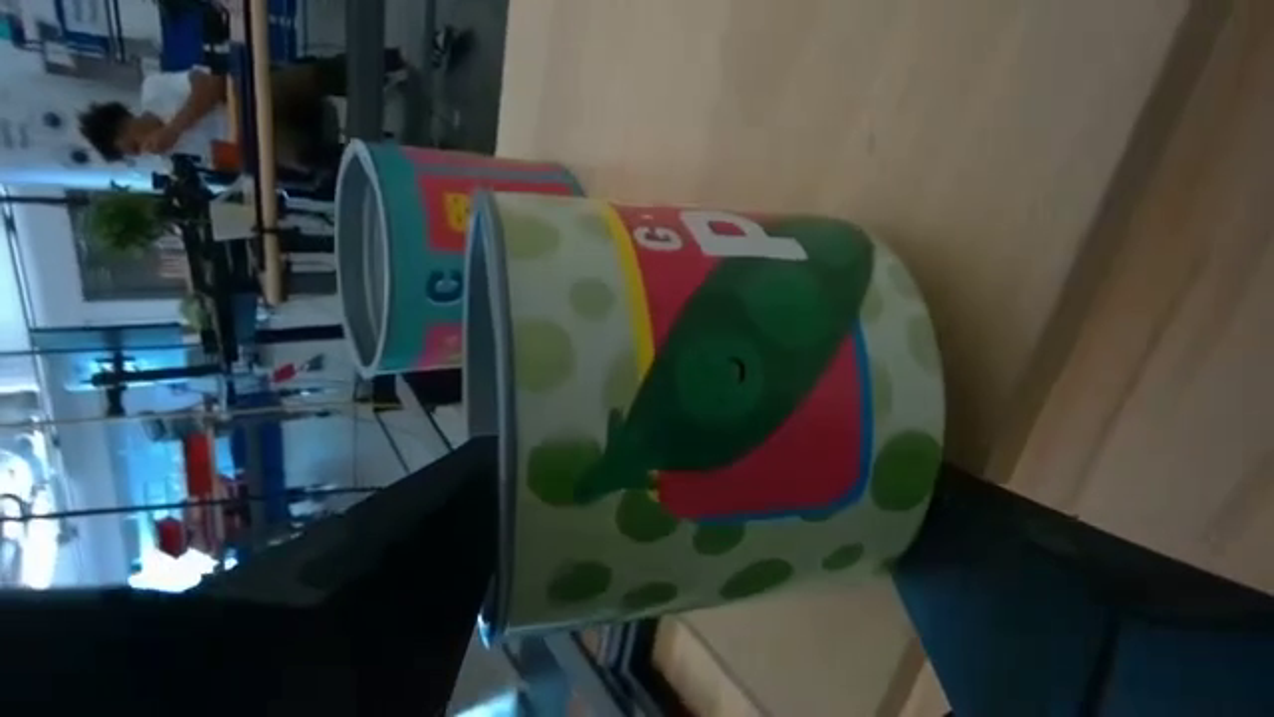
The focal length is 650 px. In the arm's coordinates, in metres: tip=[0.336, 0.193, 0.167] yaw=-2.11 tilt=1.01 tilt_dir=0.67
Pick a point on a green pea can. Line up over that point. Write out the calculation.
Green pea can: pixel (695, 417)
Spot straight below the gripper: (1126, 408)
Offset right in the picture ≈ 0.025 m (measured in the arm's xy plane; from this camera angle, the point appears left of the landing spot)
Offset up in the picture ≈ 0.014 m
Picture right, in the arm's axes = (cos(yaw), sin(yaw)) = (cos(-2.11), sin(-2.11)) = (-0.513, -0.858)
Picture up, in the arm's axes = (-sin(yaw), cos(yaw)) = (0.858, -0.513)
Move = offset right × picture right + offset up × picture up = 0.025 × (-0.513, -0.858) + 0.014 × (0.858, -0.513) = (-0.001, -0.029) m
Goal = tip + move = (0.336, 0.193) + (-0.001, -0.029) = (0.335, 0.164) m
Distance to move = √((-0.001)² + (-0.029)²) = 0.029 m
Lined up before the move (within 0.02 m)? 0.029 ≥ 0.02, so no
